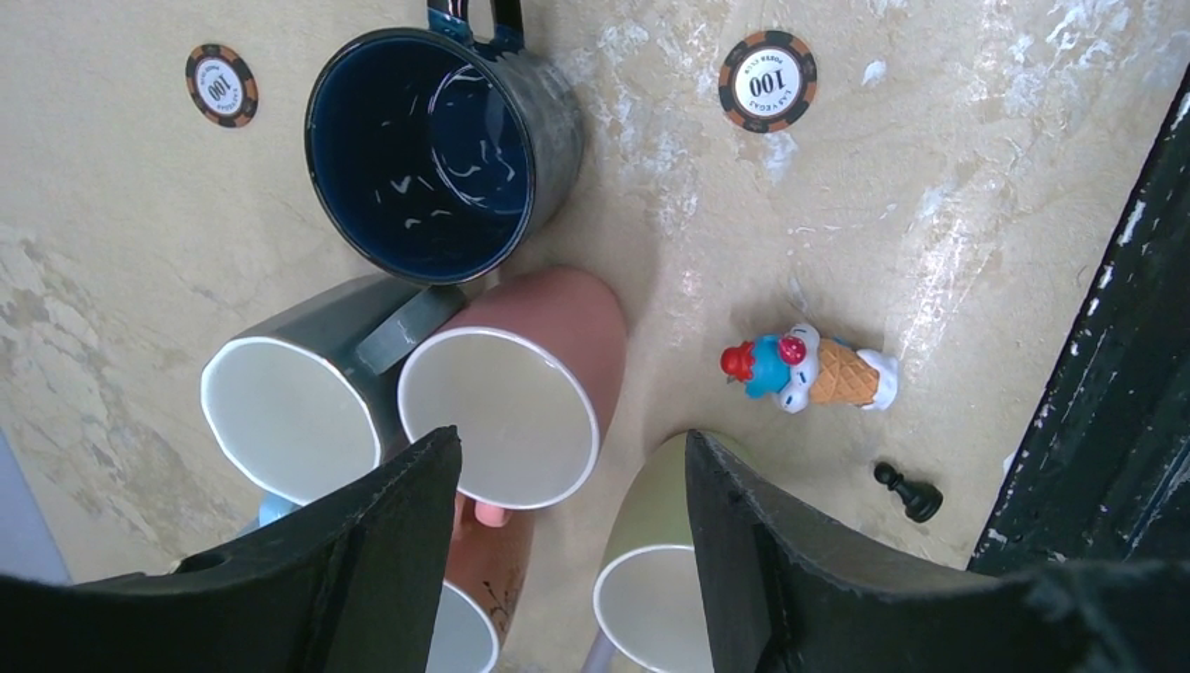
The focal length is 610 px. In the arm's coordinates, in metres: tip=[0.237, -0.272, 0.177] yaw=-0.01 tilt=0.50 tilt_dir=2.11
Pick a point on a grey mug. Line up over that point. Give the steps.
Grey mug: pixel (295, 400)
Going straight down, the gripper lands at: (676, 259)
Error right in the picture ≈ -0.146 m
Error up in the picture ≈ -0.047 m
Picture right, in the arm's axes = (cos(yaw), sin(yaw)) = (cos(-0.01), sin(-0.01)) = (1.000, -0.010)
Picture up, in the arm's axes = (-sin(yaw), cos(yaw)) = (0.010, 1.000)
Move = error right * picture right + error up * picture up = -0.146 * (1.000, -0.010) + (-0.047) * (0.010, 1.000) = (-0.146, -0.046) m
Goal = tip + move = (0.237, -0.272) + (-0.146, -0.046) = (0.091, -0.318) m
Length of the move = sqrt((-0.146)^2 + (-0.046)^2) = 0.153 m
Lined up before moving (within 0.02 m)? 0.153 >= 0.02, so no
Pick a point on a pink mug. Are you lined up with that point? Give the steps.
Pink mug: pixel (512, 400)
Going straight down, the gripper lands at: (676, 259)
Error right in the picture ≈ -0.053 m
Error up in the picture ≈ -0.042 m
Picture right, in the arm's axes = (cos(yaw), sin(yaw)) = (cos(-0.01), sin(-0.01)) = (1.000, -0.010)
Picture up, in the arm's axes = (-sin(yaw), cos(yaw)) = (0.010, 1.000)
Move = error right * picture right + error up * picture up = -0.053 * (1.000, -0.010) + (-0.042) * (0.010, 1.000) = (-0.053, -0.041) m
Goal = tip + move = (0.237, -0.272) + (-0.053, -0.041) = (0.184, -0.313) m
Length of the move = sqrt((-0.053)^2 + (-0.041)^2) = 0.067 m
Lined up (within 0.02 m)? 0.067 >= 0.02, so no
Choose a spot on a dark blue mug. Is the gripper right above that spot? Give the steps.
Dark blue mug: pixel (435, 147)
Going straight down, the gripper lands at: (676, 259)
Error right in the picture ≈ -0.115 m
Error up in the picture ≈ 0.049 m
Picture right, in the arm's axes = (cos(yaw), sin(yaw)) = (cos(-0.01), sin(-0.01)) = (1.000, -0.010)
Picture up, in the arm's axes = (-sin(yaw), cos(yaw)) = (0.010, 1.000)
Move = error right * picture right + error up * picture up = -0.115 * (1.000, -0.010) + 0.049 * (0.010, 1.000) = (-0.115, 0.050) m
Goal = tip + move = (0.237, -0.272) + (-0.115, 0.050) = (0.122, -0.222) m
Length of the move = sqrt((-0.115)^2 + 0.050^2) = 0.125 m
Lined up (within 0.02 m)? 0.125 >= 0.02, so no
